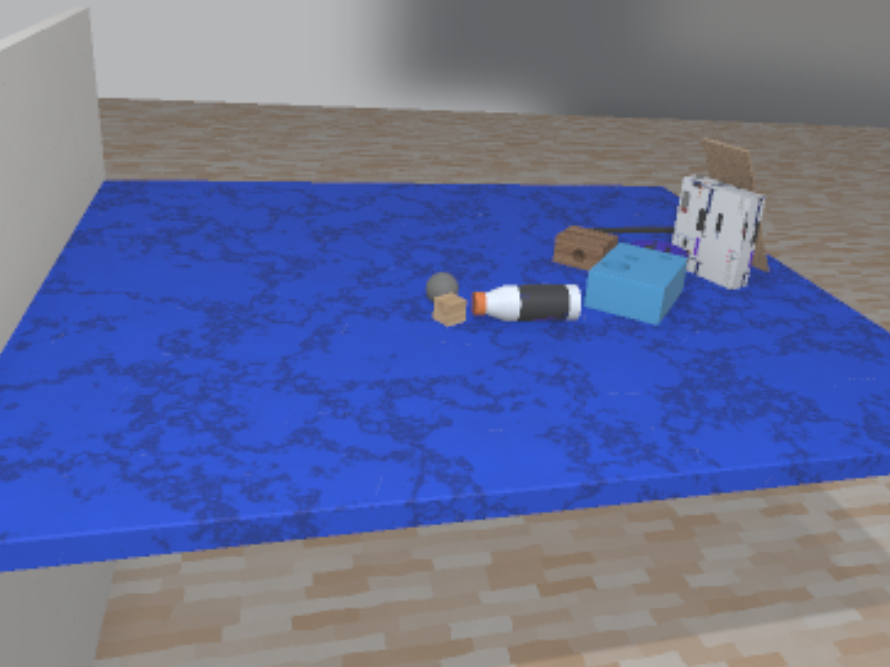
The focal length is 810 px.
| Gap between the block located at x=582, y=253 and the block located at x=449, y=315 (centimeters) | 26.5 cm |
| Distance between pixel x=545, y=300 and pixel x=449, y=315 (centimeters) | 12.3 cm |
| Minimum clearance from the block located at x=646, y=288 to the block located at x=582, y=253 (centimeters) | 2.0 cm |
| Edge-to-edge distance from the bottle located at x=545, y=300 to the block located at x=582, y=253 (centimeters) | 15.8 cm |
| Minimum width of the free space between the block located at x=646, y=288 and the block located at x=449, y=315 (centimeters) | 17.7 cm |
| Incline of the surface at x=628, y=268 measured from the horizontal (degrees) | 5 degrees |
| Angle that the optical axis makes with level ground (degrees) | 26 degrees |
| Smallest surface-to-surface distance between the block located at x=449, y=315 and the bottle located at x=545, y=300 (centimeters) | 1.0 cm |
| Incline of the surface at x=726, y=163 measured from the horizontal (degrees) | 60 degrees |
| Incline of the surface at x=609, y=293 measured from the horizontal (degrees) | 90 degrees |
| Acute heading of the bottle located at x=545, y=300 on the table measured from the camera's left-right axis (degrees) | 10 degrees |
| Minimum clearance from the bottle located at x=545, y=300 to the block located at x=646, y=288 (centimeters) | 3.1 cm |
